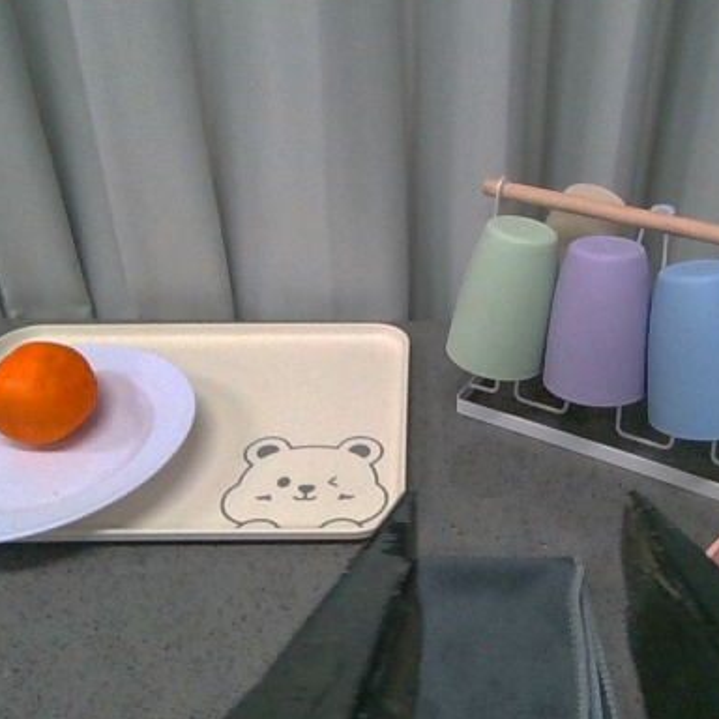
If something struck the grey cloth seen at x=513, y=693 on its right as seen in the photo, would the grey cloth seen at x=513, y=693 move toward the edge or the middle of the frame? the middle
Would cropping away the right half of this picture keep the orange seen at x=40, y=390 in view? yes
